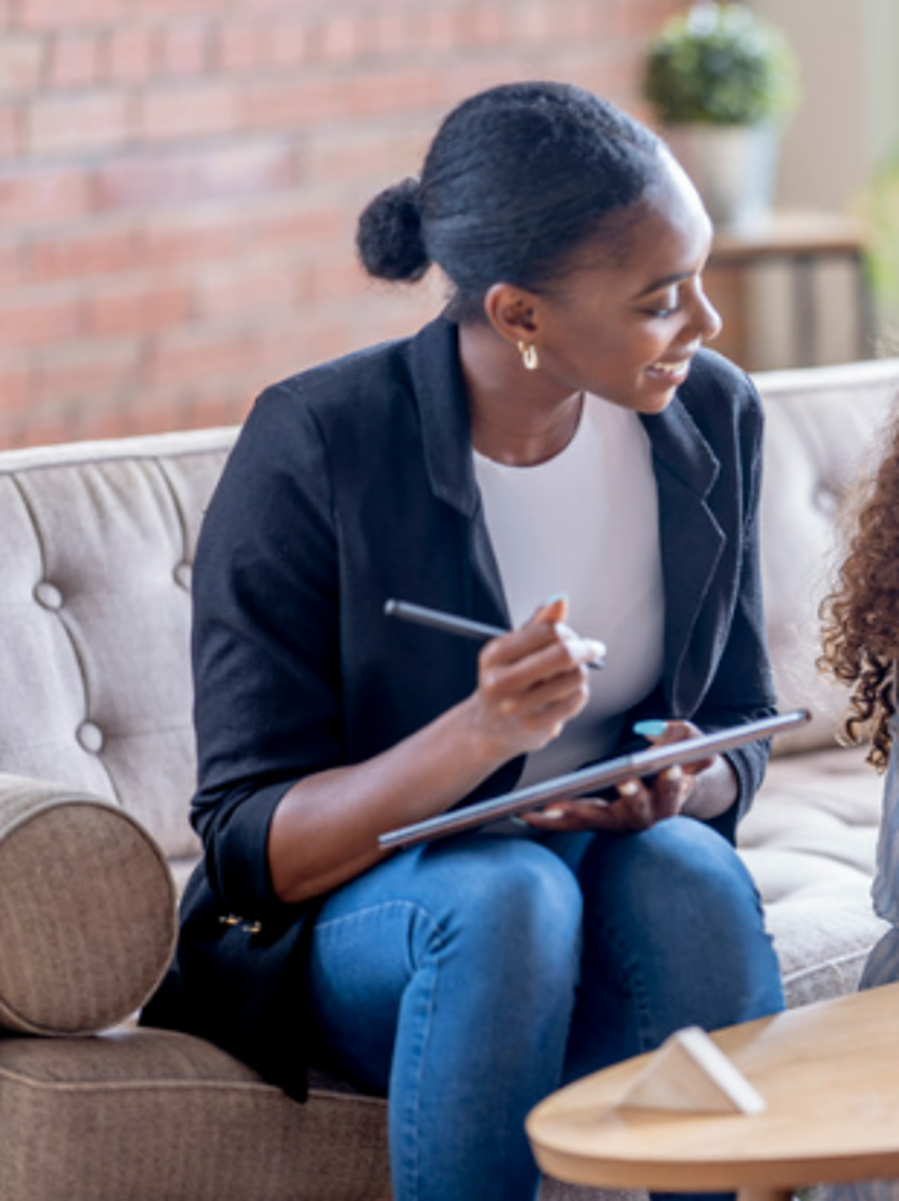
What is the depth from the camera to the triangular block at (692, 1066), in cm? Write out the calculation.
Edges: (620, 1101), (765, 1105)
True size across the view ≈ 8.4 cm
Apparent size = sqrt((765 - 620)^2 + (1105 - 1101)^2) = 145 px
Focal length ≈ 5130 px
Distance = focal length * true size / apparent size = 5130 * 8.4 / 145 = 297.2 cm
